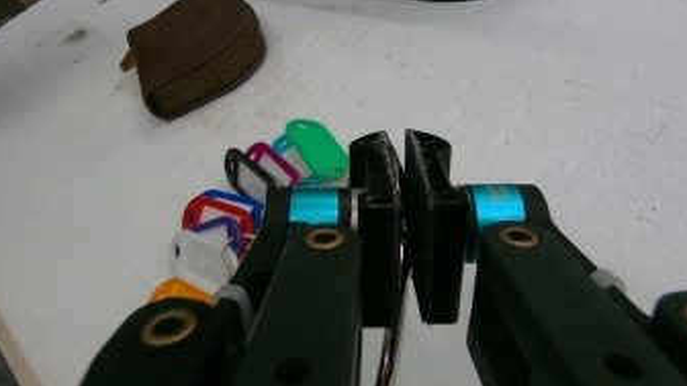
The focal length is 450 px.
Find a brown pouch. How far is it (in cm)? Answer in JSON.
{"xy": [199, 45], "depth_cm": 27.1}
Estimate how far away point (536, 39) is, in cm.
22.3
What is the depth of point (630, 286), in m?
0.141
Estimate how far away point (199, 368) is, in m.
0.050
